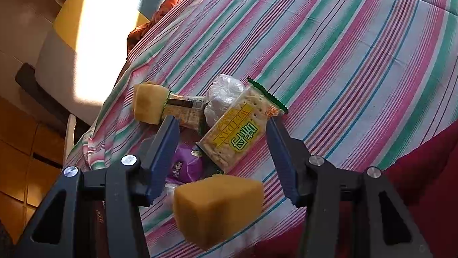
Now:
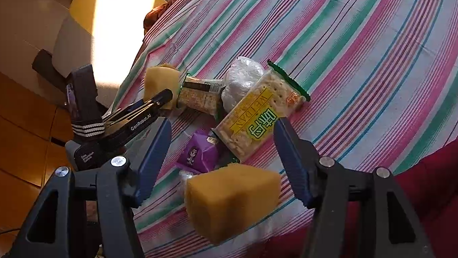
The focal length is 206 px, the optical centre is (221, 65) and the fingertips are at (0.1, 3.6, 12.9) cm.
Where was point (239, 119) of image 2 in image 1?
[221, 133]
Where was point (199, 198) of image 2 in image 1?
[188, 206]
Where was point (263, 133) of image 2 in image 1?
[245, 145]
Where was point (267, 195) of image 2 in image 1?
[252, 202]
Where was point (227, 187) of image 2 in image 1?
[214, 194]
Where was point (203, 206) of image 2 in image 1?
[192, 212]
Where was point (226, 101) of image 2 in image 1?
[209, 116]
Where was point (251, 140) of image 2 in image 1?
[234, 151]
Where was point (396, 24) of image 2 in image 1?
[368, 40]
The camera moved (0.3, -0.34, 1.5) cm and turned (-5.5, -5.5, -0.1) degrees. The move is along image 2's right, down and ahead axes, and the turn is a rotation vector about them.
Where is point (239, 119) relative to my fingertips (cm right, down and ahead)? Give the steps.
Match in image 1: (221, 133)
Lens distortion: small
Corrected for the turn = (221, 133) rotated by (5.5, 5.5, 0.1) degrees = (240, 112)
Shift in y = 112 - 119 = -7 px, too small to triangulate
Depth: about 21.1 cm
Right of the camera: about 1.8 cm
Down from the camera: about 5.7 cm
From the fingertips = (right, down, depth) - fingertips = (1.8, 5.7, 21.1) - (0.1, 3.6, 12.9) = (1.7, 2.1, 8.2) cm
Between the fingers? no
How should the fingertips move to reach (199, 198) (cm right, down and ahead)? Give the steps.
Match in image 1: (188, 206)
Lens distortion: too large to triangulate
Depth: about 12.9 cm
Right of the camera: about -1.7 cm
Down from the camera: about 9.9 cm
From the fingertips = (right, down, depth) - fingertips = (-1.7, 9.9, 12.9) - (0.1, 3.6, 12.9) = (-1.8, 6.3, 0.0) cm
Between the fingers? no
